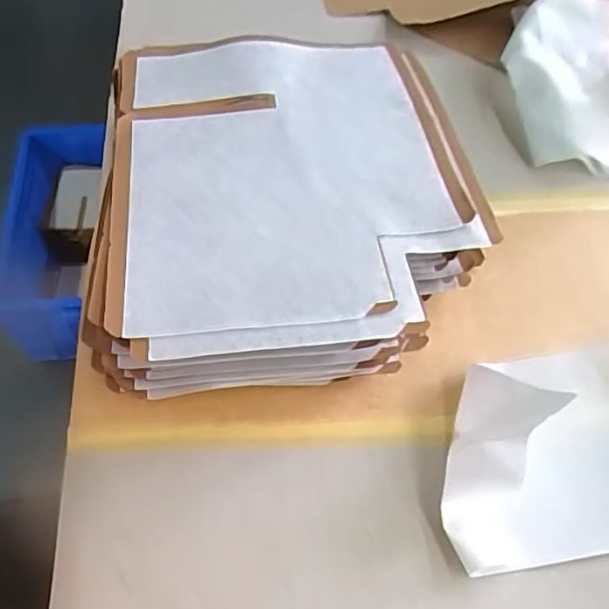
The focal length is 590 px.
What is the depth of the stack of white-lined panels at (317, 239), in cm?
37.3
